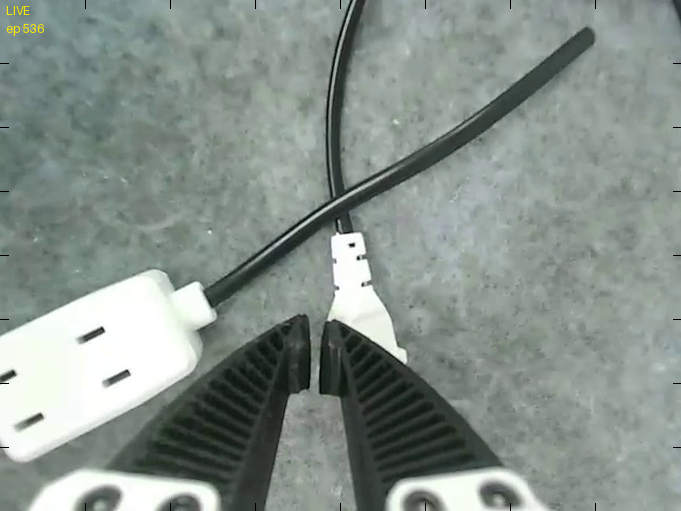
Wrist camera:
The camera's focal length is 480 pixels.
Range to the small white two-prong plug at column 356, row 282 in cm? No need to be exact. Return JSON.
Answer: {"value_cm": 14}
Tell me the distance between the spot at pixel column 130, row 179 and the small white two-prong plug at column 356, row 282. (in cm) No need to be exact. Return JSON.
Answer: {"value_cm": 7}
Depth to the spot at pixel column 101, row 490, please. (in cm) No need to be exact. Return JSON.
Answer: {"value_cm": 7}
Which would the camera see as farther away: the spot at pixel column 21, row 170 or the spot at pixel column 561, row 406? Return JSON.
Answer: {"value": "spot at pixel column 561, row 406"}
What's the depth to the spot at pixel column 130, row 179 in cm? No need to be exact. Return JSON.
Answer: {"value_cm": 14}
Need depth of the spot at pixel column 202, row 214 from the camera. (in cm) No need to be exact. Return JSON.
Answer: {"value_cm": 14}
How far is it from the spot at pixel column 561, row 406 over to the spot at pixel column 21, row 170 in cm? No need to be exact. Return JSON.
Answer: {"value_cm": 18}
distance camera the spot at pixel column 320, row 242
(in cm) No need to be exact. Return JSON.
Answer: {"value_cm": 15}
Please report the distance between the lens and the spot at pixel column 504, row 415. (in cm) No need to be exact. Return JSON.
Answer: {"value_cm": 16}
